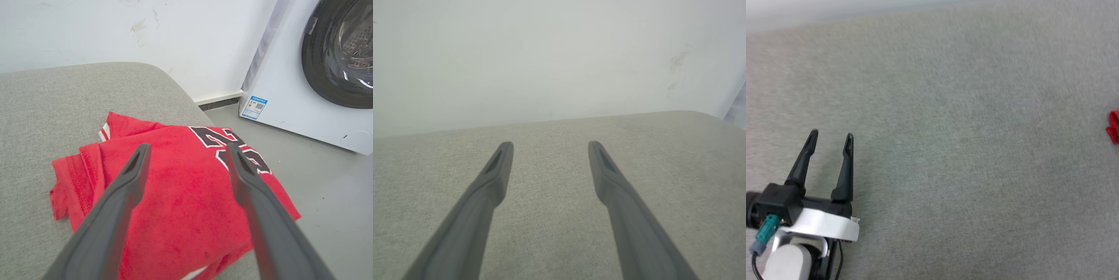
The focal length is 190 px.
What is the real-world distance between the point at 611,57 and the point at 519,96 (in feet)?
0.956

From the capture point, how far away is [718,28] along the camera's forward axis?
636mm

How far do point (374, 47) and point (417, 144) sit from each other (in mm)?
240

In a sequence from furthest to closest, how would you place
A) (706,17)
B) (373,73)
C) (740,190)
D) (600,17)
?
(706,17) → (600,17) → (373,73) → (740,190)

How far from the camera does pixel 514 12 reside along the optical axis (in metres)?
0.402

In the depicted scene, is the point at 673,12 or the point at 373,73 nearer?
the point at 373,73

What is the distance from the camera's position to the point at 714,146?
0.354 m

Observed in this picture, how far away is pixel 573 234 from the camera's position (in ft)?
0.594

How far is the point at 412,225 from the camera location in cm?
17.2

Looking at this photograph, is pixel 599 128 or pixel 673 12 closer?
pixel 599 128

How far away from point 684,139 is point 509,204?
1.126 feet

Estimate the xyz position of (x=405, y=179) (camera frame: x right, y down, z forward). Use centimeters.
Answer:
(-18.3, 4.7, 22.1)

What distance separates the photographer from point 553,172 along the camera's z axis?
0.818 ft

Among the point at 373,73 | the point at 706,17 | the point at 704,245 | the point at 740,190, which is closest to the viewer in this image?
the point at 704,245

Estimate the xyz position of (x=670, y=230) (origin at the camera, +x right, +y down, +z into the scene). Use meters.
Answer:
(0.114, 0.093, 0.195)

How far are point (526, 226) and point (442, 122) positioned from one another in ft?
1.315

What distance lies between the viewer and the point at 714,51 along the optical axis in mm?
687

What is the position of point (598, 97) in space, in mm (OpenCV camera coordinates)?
(124, -137, 601)

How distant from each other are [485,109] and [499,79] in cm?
8.7

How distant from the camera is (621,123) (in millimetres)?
403

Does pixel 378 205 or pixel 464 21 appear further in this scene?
pixel 464 21

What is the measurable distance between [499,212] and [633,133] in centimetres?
28.2

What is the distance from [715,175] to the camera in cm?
27.7
